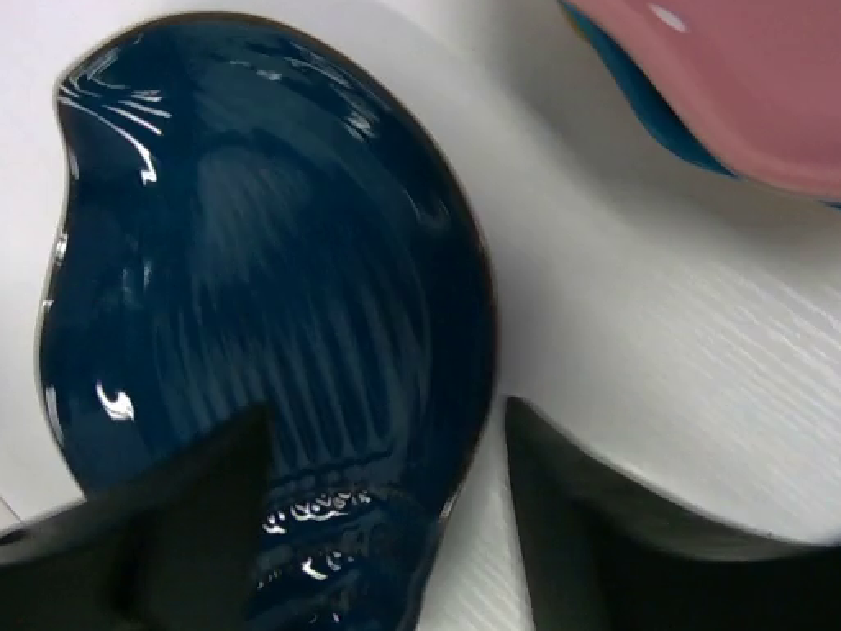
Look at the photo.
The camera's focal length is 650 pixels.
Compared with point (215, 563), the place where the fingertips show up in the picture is higher.
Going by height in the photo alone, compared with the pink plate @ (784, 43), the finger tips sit lower.
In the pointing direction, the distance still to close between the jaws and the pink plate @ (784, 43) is 16 mm.
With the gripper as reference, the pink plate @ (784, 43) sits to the right.
